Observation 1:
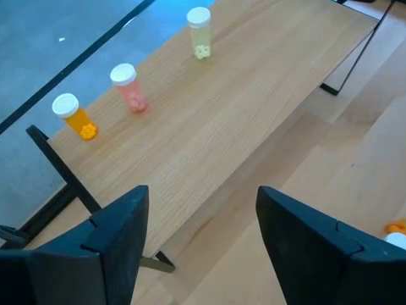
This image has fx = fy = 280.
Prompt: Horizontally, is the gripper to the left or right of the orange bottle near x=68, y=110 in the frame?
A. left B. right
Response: B.

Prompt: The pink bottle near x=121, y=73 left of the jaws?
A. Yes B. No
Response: A.

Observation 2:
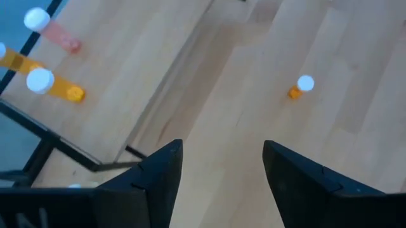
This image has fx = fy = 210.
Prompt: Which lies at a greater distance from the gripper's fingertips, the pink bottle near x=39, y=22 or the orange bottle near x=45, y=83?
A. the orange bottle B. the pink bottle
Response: B.

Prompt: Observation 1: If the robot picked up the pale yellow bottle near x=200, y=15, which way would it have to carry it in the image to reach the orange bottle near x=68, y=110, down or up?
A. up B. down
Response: B.

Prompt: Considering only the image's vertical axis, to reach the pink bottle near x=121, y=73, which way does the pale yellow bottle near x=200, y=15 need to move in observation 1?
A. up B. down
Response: B.

